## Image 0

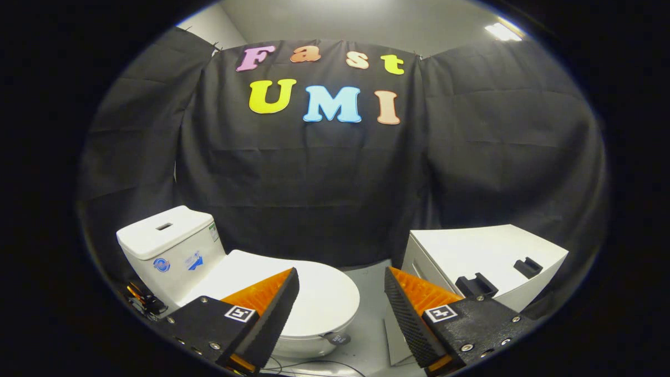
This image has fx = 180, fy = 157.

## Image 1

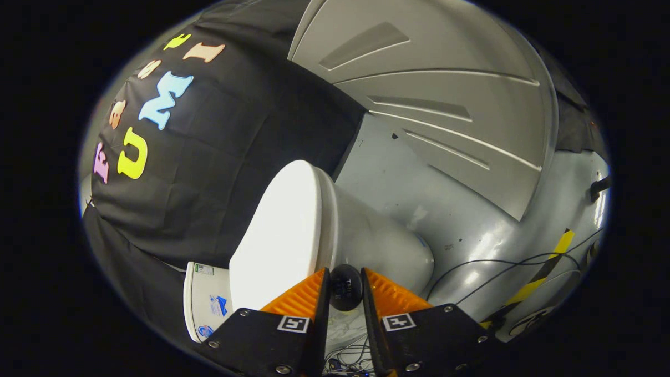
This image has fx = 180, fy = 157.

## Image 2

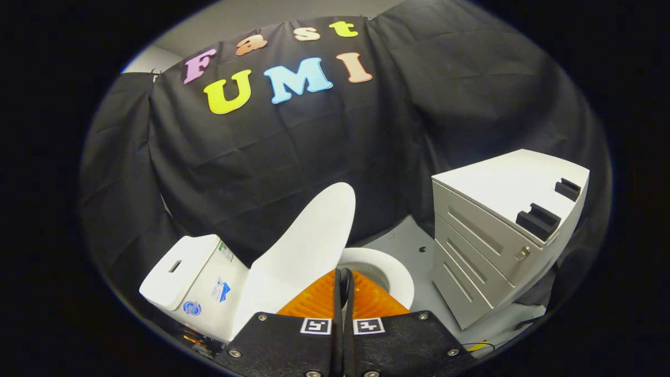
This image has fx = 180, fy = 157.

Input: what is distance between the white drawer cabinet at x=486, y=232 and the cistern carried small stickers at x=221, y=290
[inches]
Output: 24.9
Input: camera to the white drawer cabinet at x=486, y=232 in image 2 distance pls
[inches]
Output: 9.9
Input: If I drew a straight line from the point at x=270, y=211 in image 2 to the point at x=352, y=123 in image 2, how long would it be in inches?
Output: 30.1
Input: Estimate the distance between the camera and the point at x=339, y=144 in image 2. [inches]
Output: 40.6
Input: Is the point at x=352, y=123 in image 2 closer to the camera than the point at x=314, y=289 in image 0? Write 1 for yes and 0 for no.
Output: 0
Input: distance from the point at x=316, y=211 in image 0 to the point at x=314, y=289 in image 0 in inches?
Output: 28.6
